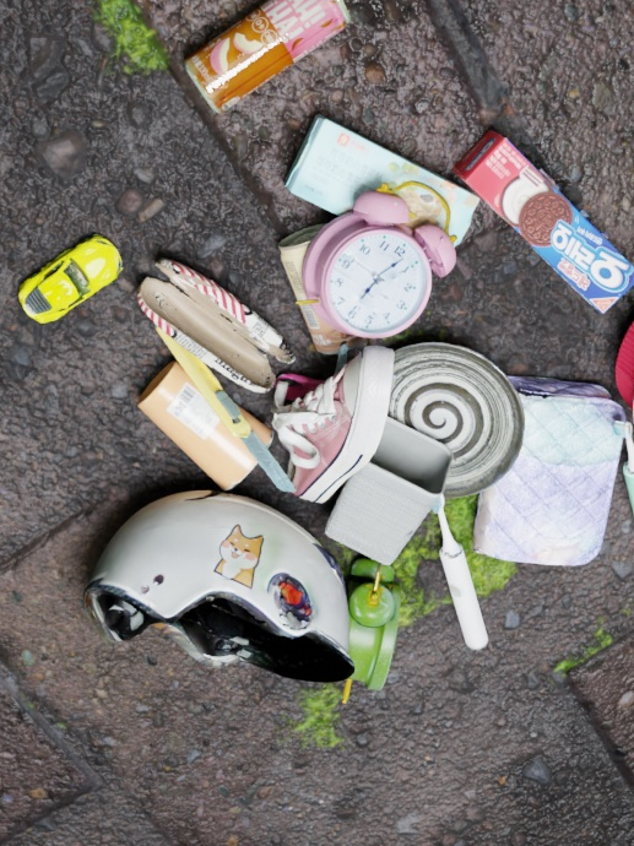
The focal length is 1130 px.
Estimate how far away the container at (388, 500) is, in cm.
114.1
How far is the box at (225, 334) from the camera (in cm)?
108.4
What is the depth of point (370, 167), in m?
1.040
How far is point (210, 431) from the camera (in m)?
1.072
